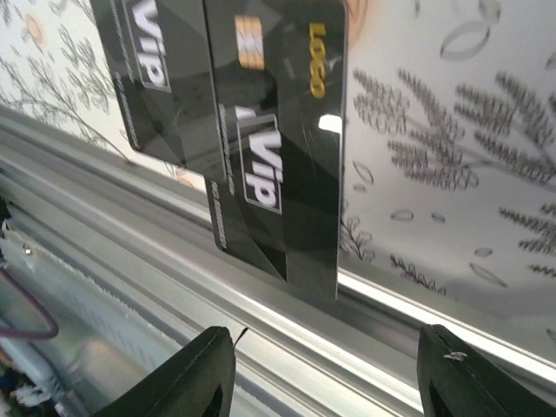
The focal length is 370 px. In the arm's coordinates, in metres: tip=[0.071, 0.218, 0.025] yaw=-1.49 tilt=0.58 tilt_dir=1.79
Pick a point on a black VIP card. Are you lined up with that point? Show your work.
Black VIP card: at (276, 38)
Spot straight below the gripper: (370, 295)
Error right in the picture: about -0.027 m
Error up in the picture: about 0.068 m
Picture right, in the arm's axes = (cos(yaw), sin(yaw)) = (cos(-1.49), sin(-1.49)) = (0.081, -0.997)
Picture up, in the arm's axes = (-sin(yaw), cos(yaw)) = (0.997, 0.081)
Move = error right * picture right + error up * picture up = -0.027 * (0.081, -0.997) + 0.068 * (0.997, 0.081) = (0.066, 0.032) m
Goal = tip + move = (0.071, 0.218) + (0.066, 0.032) = (0.137, 0.250) m
Distance to move = sqrt(0.066^2 + 0.032^2) = 0.073 m
Lined up (within 0.02 m)? 0.073 >= 0.02, so no
